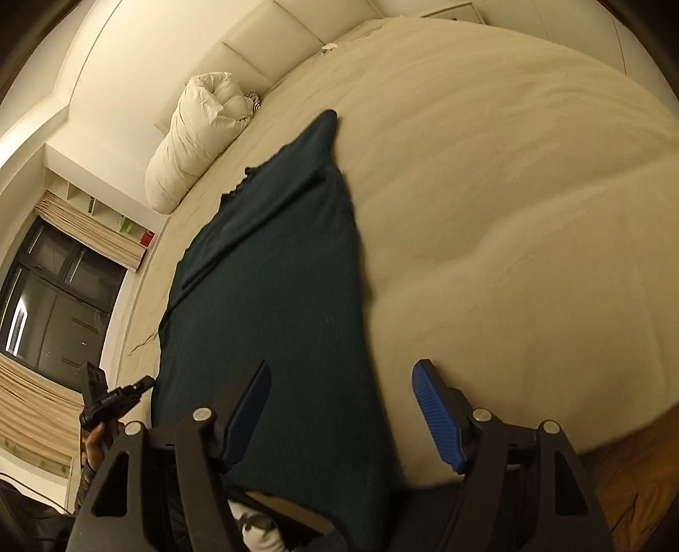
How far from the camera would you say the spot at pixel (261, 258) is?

about 26.0cm

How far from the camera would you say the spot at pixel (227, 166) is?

about 80.3cm

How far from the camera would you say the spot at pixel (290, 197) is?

about 26.6cm

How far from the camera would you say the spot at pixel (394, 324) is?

about 13.9cm

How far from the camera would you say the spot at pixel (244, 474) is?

about 15.5cm

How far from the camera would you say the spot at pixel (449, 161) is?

about 15.7cm

